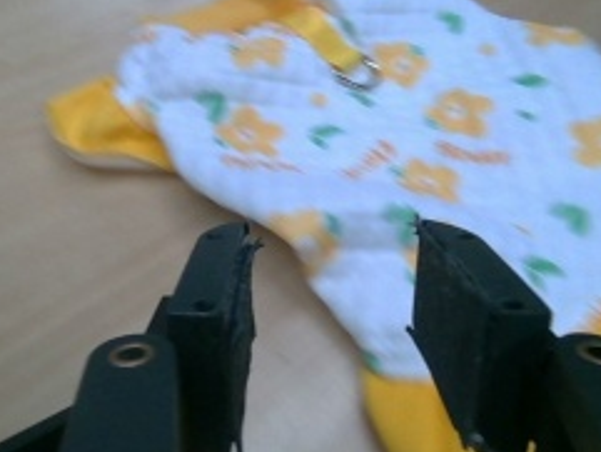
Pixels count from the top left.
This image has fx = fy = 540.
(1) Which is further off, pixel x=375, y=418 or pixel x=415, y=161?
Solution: Pixel x=415, y=161
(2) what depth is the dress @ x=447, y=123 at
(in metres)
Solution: 0.241 m
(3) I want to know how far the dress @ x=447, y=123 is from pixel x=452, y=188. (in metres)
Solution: 0.037 m
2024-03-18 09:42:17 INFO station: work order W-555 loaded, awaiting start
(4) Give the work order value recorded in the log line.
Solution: The work order in the log line is W-555.
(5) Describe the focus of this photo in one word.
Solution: Blurry
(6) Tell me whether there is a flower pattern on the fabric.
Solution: Yes, there is.
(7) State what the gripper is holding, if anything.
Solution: Nothing, it's open and empty.
